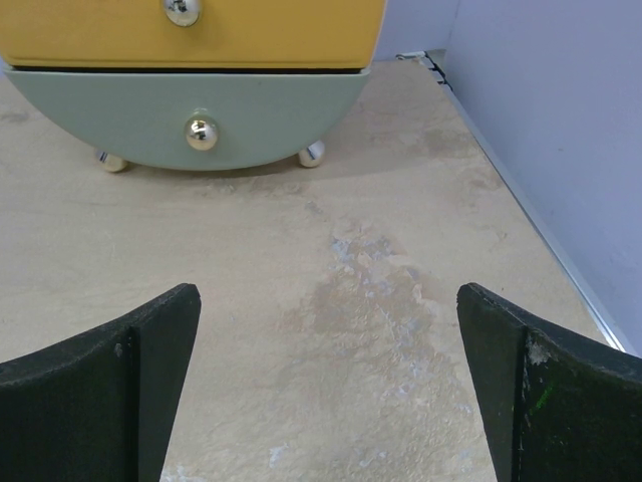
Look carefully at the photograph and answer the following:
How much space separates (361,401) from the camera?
0.775 ft

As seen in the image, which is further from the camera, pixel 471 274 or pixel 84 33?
pixel 471 274

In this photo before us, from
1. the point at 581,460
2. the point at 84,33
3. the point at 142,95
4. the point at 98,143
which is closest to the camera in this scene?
the point at 581,460

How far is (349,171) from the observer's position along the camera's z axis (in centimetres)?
36.0

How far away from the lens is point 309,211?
0.327 m

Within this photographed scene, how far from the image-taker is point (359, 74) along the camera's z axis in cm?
28.0

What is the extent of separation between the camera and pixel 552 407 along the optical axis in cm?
8.5

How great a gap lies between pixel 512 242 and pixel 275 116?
0.638 feet

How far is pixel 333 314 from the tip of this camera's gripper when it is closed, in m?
0.124

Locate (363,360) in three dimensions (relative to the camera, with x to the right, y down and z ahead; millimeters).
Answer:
(25, 70, 252)

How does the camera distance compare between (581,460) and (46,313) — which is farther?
(46,313)

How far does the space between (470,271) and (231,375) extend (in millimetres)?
174

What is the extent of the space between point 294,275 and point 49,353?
0.660ft

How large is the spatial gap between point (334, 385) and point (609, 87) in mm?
279

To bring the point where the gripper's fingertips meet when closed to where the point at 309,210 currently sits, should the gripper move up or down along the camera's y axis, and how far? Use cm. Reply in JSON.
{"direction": "up", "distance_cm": 4.1}

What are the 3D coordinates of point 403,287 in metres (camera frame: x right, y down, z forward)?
(0.055, 0.031, 0.287)

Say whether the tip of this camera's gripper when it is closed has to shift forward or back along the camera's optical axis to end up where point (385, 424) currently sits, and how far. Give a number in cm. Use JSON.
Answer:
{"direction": "forward", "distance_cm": 7.9}

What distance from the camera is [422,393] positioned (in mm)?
241

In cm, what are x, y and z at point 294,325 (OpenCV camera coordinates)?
(-1.6, 5.2, 26.4)

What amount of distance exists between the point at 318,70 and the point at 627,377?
0.831 feet

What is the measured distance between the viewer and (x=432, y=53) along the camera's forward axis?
518 millimetres

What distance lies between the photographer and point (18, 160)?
0.343 m

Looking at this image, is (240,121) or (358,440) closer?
(358,440)

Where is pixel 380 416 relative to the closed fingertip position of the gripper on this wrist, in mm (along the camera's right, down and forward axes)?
(30, 77, 82)

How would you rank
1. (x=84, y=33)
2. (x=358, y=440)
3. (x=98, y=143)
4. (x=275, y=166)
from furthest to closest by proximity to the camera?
(x=275, y=166), (x=98, y=143), (x=84, y=33), (x=358, y=440)

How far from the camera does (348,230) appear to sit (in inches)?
12.49

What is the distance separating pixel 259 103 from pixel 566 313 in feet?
0.803
